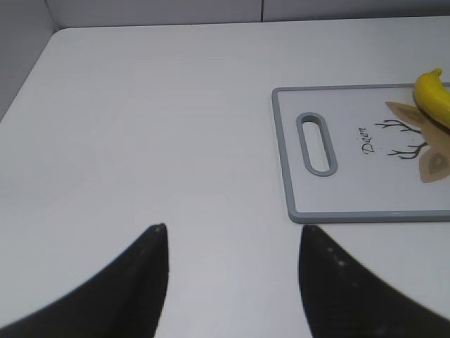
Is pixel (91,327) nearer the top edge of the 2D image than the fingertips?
Nope.
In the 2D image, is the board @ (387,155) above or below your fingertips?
Above.
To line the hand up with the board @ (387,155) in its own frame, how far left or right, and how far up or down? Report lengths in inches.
Right 7.7 inches, then down 2.9 inches.
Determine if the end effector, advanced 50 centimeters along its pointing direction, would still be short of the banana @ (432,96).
Nope.
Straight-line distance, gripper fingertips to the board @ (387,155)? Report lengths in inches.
Around 14.5 inches.
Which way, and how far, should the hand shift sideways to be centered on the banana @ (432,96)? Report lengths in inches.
Right 10.4 inches.
